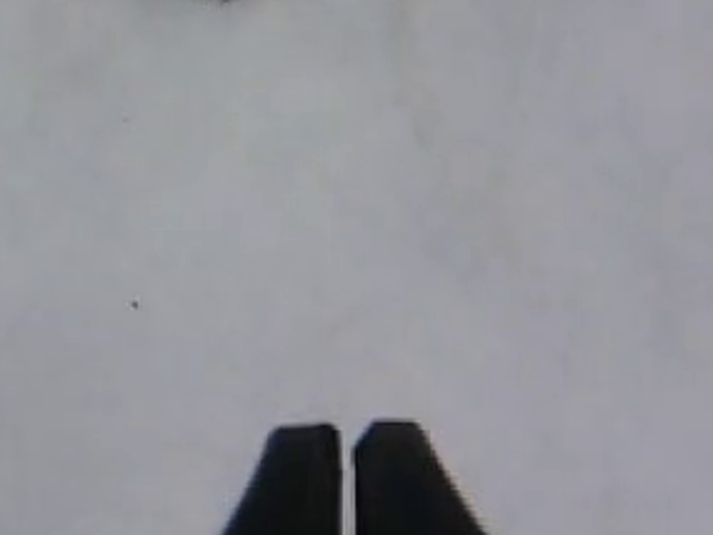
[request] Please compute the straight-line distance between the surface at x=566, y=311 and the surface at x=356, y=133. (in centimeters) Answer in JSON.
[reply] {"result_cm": 6.8}
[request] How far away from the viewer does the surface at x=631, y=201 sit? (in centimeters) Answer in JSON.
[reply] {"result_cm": 28.5}
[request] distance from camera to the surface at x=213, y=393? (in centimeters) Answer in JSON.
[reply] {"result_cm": 30.3}
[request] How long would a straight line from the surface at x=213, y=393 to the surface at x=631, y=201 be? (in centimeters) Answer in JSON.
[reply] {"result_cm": 11.0}
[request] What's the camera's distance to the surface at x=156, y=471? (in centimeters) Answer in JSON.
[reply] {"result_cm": 30.3}
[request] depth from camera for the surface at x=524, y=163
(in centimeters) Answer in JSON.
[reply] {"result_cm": 29.3}
